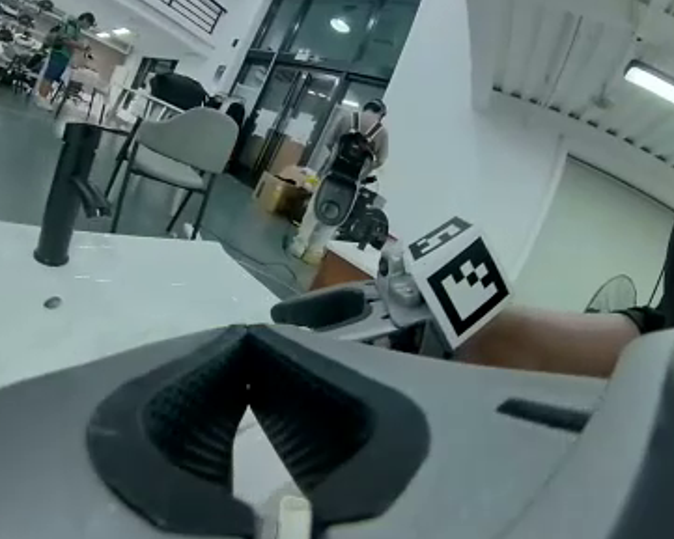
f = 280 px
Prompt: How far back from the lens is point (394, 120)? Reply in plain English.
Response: Roughly 370 cm from the viewpoint.

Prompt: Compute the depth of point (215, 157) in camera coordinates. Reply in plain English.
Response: Approximately 114 cm.

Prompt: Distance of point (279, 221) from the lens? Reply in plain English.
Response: 355 cm, roughly.

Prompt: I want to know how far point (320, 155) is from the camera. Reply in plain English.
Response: 451 cm or so.

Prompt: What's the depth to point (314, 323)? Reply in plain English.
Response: 30 cm from the camera.

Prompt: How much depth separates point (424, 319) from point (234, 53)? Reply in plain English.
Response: Point (234, 53) is 436 cm farther back.

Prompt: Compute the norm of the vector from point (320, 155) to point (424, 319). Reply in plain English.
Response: 468 cm

